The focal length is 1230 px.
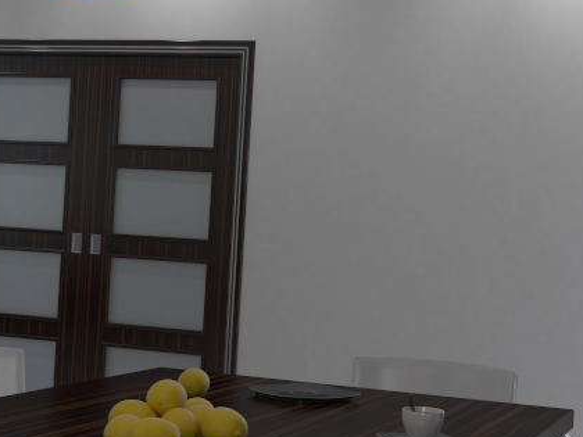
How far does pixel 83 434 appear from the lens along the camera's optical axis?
2.28m

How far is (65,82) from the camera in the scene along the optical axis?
6387 millimetres

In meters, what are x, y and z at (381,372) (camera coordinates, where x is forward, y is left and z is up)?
(3.73, -0.27, -0.47)

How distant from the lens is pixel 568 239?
5358 mm

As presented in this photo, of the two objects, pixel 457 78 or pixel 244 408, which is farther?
pixel 457 78

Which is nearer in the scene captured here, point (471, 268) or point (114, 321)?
point (471, 268)

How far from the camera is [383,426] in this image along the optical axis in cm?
255

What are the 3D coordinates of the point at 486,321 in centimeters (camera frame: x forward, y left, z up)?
(549, -88, -46)

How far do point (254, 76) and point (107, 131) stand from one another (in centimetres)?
85

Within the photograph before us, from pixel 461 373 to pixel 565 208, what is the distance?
6.27 feet

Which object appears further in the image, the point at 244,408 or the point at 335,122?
the point at 335,122

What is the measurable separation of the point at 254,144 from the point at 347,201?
0.55 meters

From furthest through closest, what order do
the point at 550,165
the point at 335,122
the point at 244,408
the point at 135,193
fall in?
the point at 135,193
the point at 335,122
the point at 550,165
the point at 244,408

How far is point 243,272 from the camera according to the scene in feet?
19.5

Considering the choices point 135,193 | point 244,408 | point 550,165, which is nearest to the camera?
point 244,408

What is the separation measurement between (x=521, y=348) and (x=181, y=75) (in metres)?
2.14

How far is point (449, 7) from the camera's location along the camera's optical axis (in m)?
5.59

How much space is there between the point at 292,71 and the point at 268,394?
3.23 m

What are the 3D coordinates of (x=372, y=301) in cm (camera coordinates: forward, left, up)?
(569, -38, -39)

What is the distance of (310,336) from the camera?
5.80 m

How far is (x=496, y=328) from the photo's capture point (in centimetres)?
547

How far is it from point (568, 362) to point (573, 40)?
1418mm

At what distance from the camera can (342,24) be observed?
5787 mm
